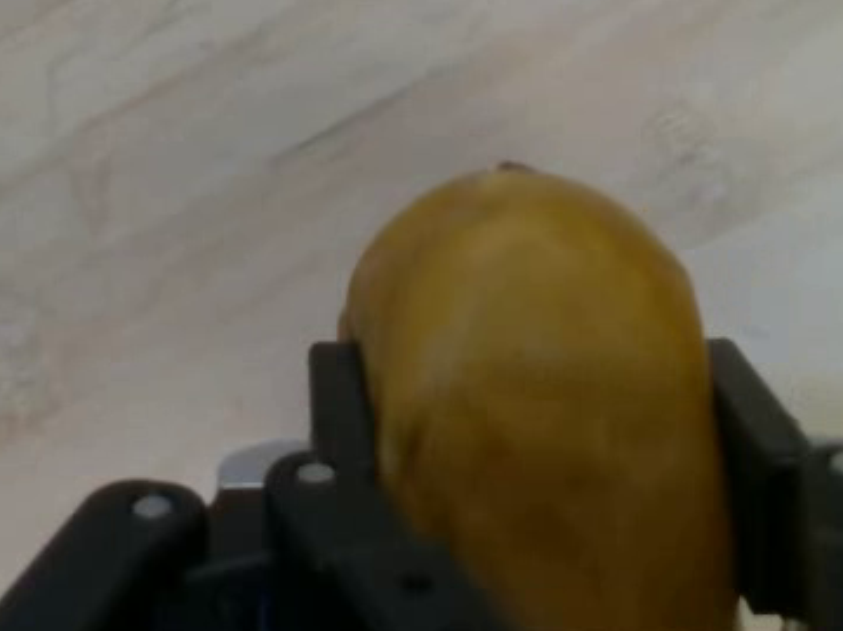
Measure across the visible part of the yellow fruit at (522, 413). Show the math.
Actual size ≈ 3.7 cm
Edge pixels: (377, 433), (709, 388)
Size in pixels = sqrt((709 - 377)^2 + (433 - 388)^2) = 335 px
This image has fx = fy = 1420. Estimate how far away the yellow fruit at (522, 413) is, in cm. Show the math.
Distance from the camera = focal length * actual size / size in pixels = 1420 * 3.7 / 335 = 15.7 cm
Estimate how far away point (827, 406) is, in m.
0.249
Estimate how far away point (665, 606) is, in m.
0.146
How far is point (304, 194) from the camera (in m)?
0.280
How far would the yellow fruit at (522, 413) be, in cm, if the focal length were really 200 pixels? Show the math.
Distance from the camera = focal length * actual size / size in pixels = 200 * 3.7 / 335 = 2.2 cm
